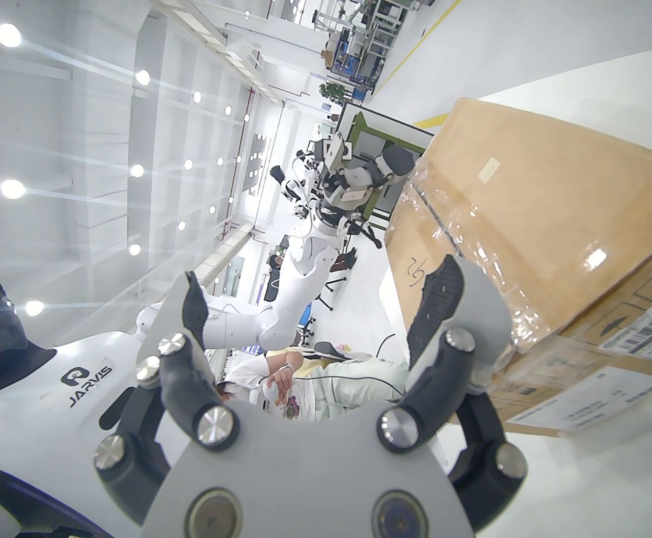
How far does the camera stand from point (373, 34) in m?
4.383

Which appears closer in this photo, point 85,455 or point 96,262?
point 85,455

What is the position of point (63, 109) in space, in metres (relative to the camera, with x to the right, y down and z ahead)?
(-3.364, -2.003, 2.976)

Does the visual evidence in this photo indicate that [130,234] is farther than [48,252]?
Yes

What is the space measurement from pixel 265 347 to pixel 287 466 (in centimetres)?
67.2

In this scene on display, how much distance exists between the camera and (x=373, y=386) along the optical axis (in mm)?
896

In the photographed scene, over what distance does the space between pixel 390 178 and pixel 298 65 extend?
6700 mm

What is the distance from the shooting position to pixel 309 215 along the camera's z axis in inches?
17.32

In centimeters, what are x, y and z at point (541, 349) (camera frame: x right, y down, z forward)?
(14.2, 5.7, 14.0)

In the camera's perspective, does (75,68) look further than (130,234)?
No

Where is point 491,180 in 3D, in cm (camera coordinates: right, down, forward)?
(16.1, -7.1, 21.1)

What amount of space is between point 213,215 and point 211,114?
94.85 inches

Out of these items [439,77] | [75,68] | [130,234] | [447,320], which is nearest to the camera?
[447,320]

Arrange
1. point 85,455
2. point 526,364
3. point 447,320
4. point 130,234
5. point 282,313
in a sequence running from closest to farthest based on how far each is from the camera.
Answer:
point 447,320
point 526,364
point 85,455
point 282,313
point 130,234

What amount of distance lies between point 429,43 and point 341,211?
384.0cm

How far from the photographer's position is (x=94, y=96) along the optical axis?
10.759ft

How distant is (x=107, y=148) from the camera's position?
12.144 feet

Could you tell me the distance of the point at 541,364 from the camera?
0.498 ft

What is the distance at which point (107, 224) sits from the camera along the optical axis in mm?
4080

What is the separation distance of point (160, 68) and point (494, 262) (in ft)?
19.161

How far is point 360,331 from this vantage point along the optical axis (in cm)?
243.9

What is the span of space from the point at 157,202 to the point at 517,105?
18.809 feet

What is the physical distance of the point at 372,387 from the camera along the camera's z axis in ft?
2.949
